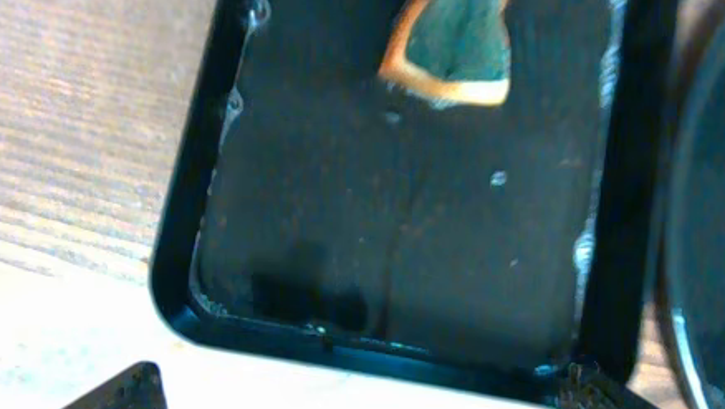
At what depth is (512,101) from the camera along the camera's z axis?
0.25 meters

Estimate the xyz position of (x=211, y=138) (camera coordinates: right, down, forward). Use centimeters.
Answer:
(-6.2, -2.7, 22.2)

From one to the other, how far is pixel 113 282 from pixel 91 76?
8.7 centimetres

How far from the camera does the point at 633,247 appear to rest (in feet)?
0.75

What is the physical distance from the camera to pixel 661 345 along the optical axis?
0.25m

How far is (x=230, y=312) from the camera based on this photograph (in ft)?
0.73

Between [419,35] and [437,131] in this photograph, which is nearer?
[419,35]

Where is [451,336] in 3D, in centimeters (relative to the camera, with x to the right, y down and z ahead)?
(3.9, 5.8, 23.5)

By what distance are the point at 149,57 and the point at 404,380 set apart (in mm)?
174

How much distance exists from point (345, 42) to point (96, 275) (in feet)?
0.48

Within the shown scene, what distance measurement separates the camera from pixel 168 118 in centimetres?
23.0

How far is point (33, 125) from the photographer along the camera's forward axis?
222mm

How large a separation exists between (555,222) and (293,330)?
5.01 inches

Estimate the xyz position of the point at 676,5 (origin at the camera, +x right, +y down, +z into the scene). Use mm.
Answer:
(136, -86, 230)

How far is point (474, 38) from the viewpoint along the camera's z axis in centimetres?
22.1

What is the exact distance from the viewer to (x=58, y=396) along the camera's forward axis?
213 mm

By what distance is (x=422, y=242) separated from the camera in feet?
0.78

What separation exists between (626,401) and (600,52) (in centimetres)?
22.2

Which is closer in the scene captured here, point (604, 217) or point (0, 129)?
point (0, 129)

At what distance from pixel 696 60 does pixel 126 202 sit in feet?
0.92
